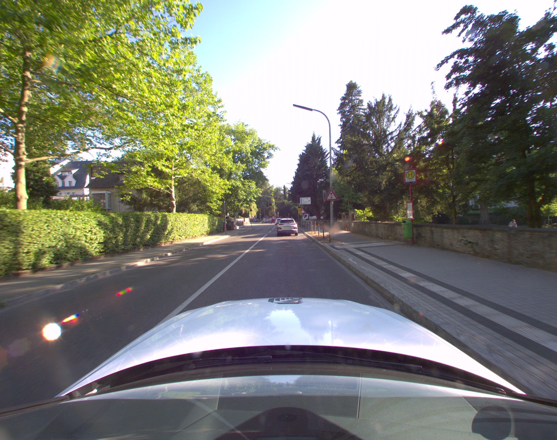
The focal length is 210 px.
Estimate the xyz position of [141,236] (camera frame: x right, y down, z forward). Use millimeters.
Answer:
(-7391, 924, 10967)

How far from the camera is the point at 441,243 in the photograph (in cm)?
724

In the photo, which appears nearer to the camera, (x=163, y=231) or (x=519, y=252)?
(x=519, y=252)

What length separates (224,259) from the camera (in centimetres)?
788

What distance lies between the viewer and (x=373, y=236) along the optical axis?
1296 cm

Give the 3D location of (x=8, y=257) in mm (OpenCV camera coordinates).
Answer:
(-7507, 1043, 5706)

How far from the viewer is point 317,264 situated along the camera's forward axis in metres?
6.78

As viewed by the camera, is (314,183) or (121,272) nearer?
(121,272)

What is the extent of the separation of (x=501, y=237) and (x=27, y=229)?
42.5 ft

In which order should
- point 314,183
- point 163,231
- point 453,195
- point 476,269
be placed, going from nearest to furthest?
point 476,269
point 453,195
point 163,231
point 314,183

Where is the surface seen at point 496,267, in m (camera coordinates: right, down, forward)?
(4.91, 1.09, 4.77)

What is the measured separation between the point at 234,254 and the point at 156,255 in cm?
357

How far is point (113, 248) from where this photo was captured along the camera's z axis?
9.22 metres

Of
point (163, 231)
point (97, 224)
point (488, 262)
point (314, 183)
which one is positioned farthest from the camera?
point (314, 183)

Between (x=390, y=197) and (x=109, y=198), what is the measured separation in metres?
35.7

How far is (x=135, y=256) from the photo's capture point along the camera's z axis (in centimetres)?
897

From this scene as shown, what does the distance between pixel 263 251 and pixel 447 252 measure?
6785 millimetres

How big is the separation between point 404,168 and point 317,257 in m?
6.51

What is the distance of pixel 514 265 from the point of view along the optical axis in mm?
4774

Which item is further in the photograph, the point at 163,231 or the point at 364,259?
the point at 163,231

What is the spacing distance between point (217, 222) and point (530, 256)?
2247 centimetres

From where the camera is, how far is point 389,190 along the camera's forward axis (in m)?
12.4

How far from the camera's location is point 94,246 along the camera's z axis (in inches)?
328
